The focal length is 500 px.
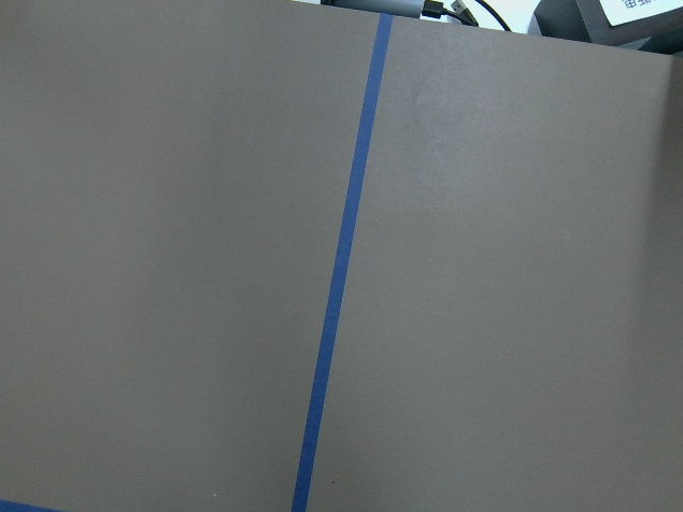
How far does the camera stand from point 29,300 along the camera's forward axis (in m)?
0.362

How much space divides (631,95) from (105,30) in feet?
1.320

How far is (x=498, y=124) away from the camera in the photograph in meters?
0.369

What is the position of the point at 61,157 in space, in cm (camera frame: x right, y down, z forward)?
(-21.0, -7.4, 37.2)

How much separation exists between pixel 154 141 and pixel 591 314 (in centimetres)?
34.4

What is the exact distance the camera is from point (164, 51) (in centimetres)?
37.8

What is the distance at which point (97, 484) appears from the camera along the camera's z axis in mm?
349

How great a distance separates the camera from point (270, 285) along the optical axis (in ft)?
1.183

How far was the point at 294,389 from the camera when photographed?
1.159 ft

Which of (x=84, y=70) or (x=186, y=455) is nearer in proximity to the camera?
(x=186, y=455)

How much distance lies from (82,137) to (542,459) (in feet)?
1.341

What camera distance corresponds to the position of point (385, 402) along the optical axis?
1.153ft

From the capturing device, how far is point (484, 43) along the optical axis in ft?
1.231

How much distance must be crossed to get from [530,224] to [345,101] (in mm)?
164

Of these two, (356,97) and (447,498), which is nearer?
(447,498)

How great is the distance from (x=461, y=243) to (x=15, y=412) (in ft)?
1.128

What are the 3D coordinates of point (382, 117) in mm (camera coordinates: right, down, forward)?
(31, -103, 371)

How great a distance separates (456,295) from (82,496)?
0.301 m

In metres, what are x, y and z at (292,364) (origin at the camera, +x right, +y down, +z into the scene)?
(-0.035, 0.077, 0.355)

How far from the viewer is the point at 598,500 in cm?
34.3
